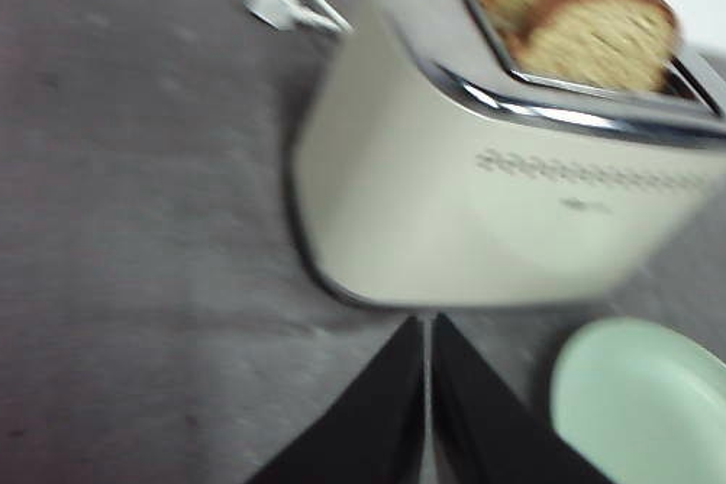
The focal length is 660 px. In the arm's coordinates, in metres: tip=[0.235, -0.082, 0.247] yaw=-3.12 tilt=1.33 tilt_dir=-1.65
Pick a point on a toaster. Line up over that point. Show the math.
Toaster: pixel (505, 190)
Going straight down, the gripper lands: below the image
Error right in the image: about 0.078 m
Error up in the image: about 0.191 m
Image right, in the arm's axes = (cos(yaw), sin(yaw)) = (cos(-3.12), sin(-3.12)) = (-1.000, -0.022)
Image up, in the arm's axes = (-sin(yaw), cos(yaw)) = (0.022, -1.000)
Move = error right * image right + error up * image up = 0.078 * (-1.000, -0.022) + 0.191 * (0.022, -1.000) = (-0.074, -0.193) m
Target = tip + move = (0.235, -0.082) + (-0.074, -0.193) = (0.161, -0.275) m
Distance to move = sqrt((-0.074)^2 + (-0.193)^2) = 0.207 m
Already lined up (within 0.02 m)? 0.207 >= 0.02, so no
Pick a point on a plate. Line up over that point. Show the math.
Plate: pixel (678, 428)
Going straight down, the gripper lands: below the image
Error right in the image: about 0.277 m
Error up in the image: about 0.186 m
Image right, in the arm's axes = (cos(yaw), sin(yaw)) = (cos(-3.12), sin(-3.12)) = (-1.000, -0.022)
Image up, in the arm's axes = (-sin(yaw), cos(yaw)) = (0.022, -1.000)
Move = error right * image right + error up * image up = 0.277 * (-1.000, -0.022) + 0.186 * (0.022, -1.000) = (-0.273, -0.192) m
Target = tip + move = (0.235, -0.082) + (-0.273, -0.192) = (-0.038, -0.274) m
Distance to move = sqrt((-0.273)^2 + (-0.192)^2) = 0.334 m
Already lined up (within 0.02 m)? 0.334 >= 0.02, so no
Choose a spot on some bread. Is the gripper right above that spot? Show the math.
Bread: pixel (594, 36)
Going straight down, the gripper lands: below the image
Error right in the image: about 0.102 m
Error up in the image: about 0.249 m
Image right, in the arm's axes = (cos(yaw), sin(yaw)) = (cos(-3.12), sin(-3.12)) = (-1.000, -0.022)
Image up, in the arm's axes = (-sin(yaw), cos(yaw)) = (0.022, -1.000)
Move = error right * image right + error up * image up = 0.102 * (-1.000, -0.022) + 0.249 * (0.022, -1.000) = (-0.097, -0.251) m
Target = tip + move = (0.235, -0.082) + (-0.097, -0.251) = (0.138, -0.333) m
Distance to move = sqrt((-0.097)^2 + (-0.251)^2) = 0.269 m
Lined up (within 0.02 m)? 0.269 >= 0.02, so no
